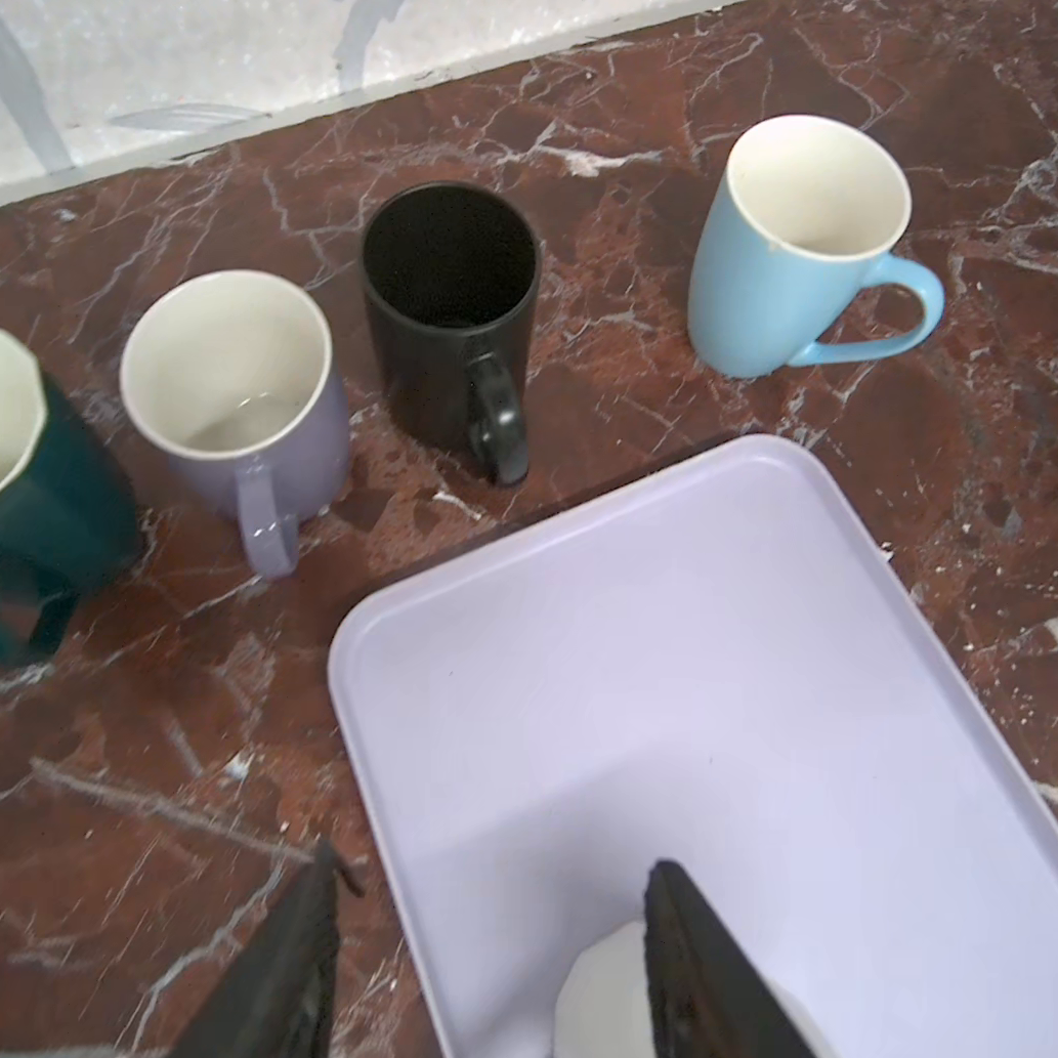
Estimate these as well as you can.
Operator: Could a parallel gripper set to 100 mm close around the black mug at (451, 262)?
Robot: Yes
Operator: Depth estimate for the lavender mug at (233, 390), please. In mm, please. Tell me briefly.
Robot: The lavender mug at (233, 390) appears at a camera distance of 352 mm.
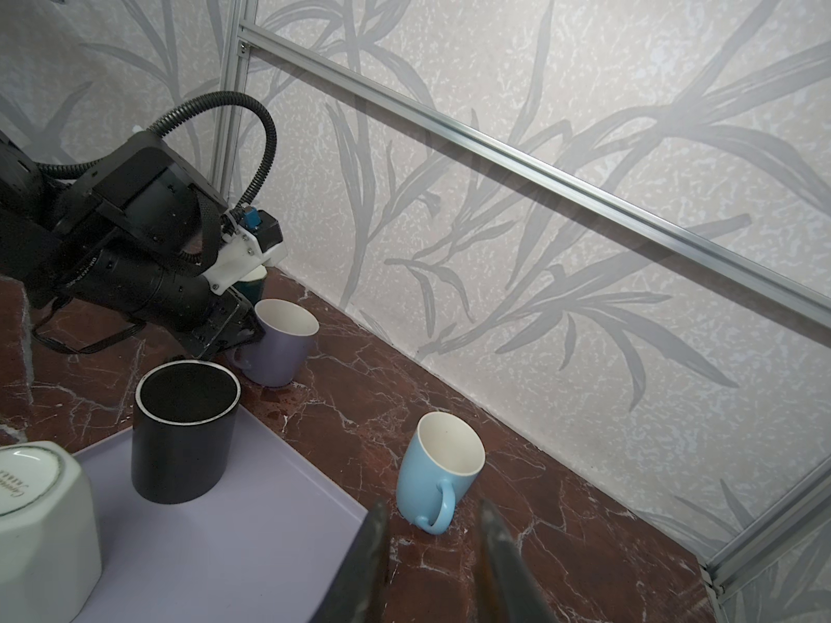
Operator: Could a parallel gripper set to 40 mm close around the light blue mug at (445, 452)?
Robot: No
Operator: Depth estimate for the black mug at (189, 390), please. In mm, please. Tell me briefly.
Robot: The black mug at (189, 390) appears at a camera distance of 346 mm.
